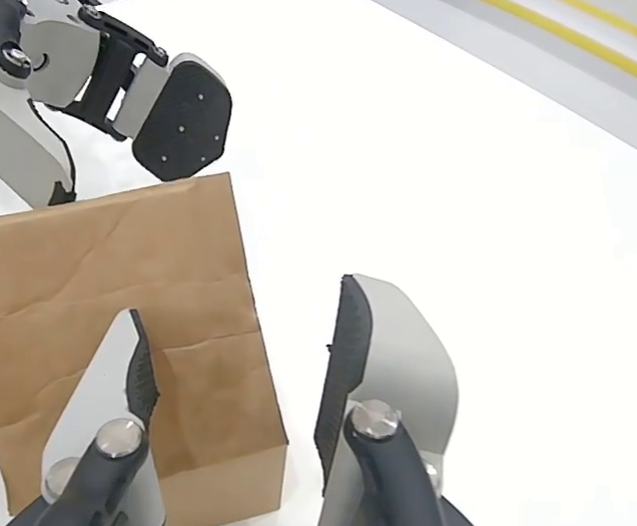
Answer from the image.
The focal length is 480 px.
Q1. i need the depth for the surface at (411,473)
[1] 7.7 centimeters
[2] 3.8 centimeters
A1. [1] 7.7 centimeters

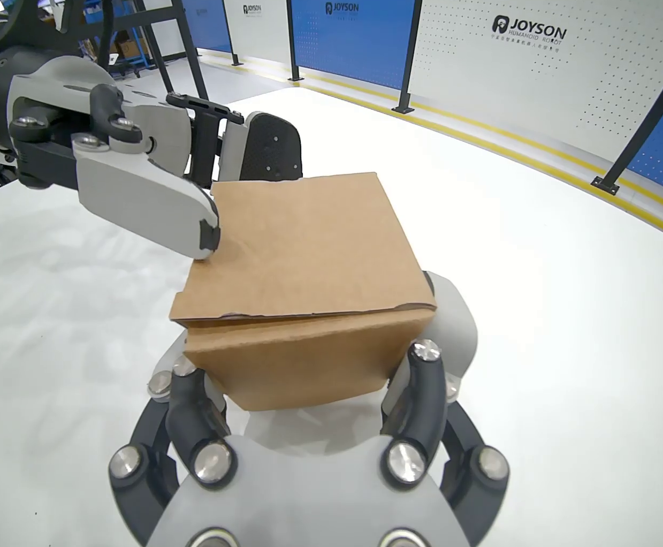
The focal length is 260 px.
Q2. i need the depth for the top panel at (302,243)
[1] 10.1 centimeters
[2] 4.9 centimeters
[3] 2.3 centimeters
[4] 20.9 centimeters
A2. [1] 10.1 centimeters

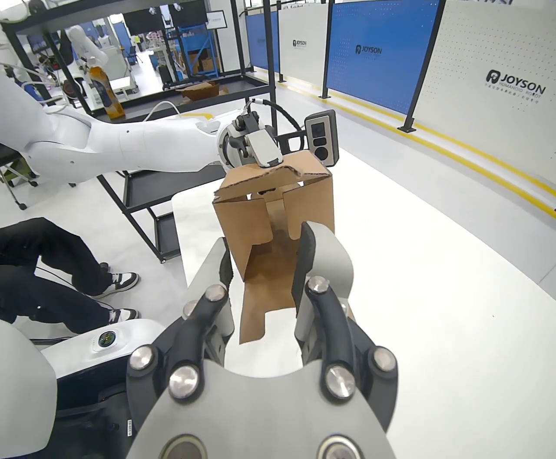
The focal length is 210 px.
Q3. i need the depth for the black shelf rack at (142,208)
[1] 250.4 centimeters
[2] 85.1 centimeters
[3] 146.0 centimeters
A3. [2] 85.1 centimeters

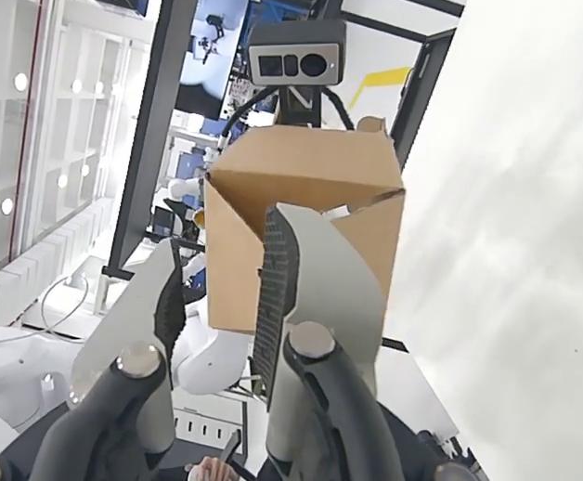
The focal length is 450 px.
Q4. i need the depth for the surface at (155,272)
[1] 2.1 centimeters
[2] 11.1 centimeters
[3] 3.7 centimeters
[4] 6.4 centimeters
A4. [2] 11.1 centimeters

